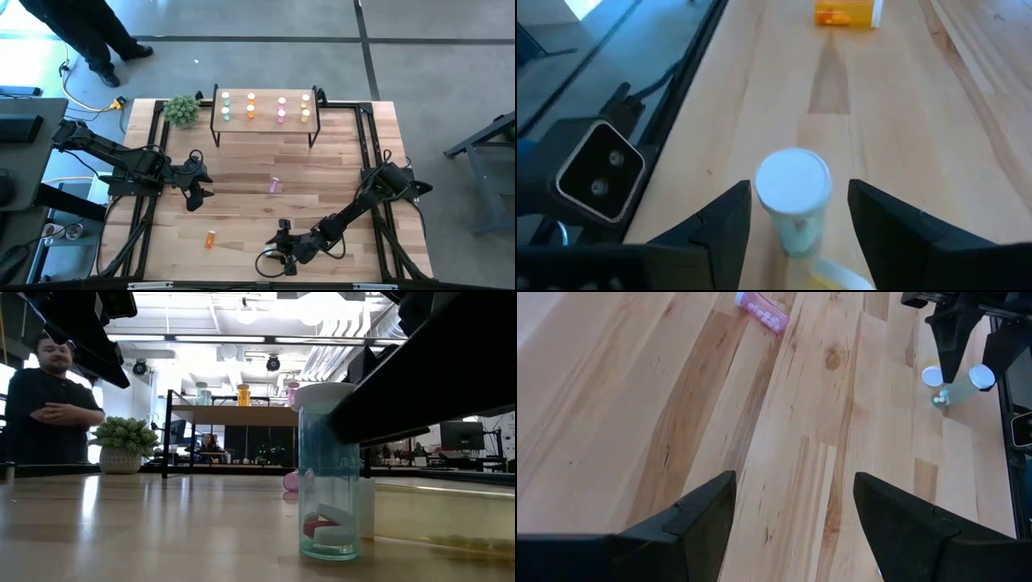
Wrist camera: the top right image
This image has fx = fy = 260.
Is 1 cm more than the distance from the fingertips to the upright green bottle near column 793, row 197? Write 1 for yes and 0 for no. 0
